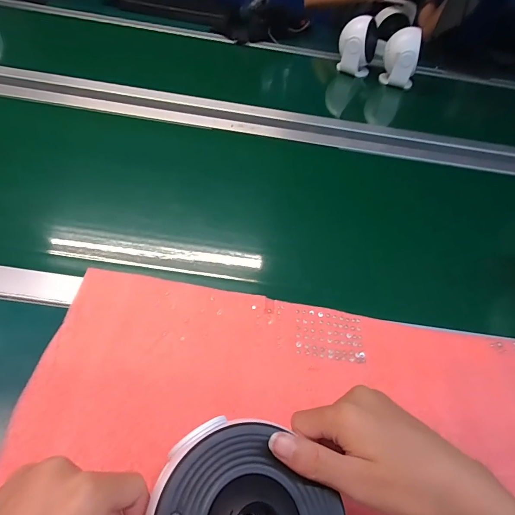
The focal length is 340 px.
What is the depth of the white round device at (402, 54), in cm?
94.9
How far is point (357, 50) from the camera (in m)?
0.910
